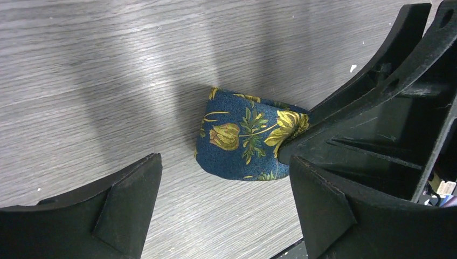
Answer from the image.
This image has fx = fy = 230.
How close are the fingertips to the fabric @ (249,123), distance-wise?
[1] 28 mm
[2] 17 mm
[1] 28 mm
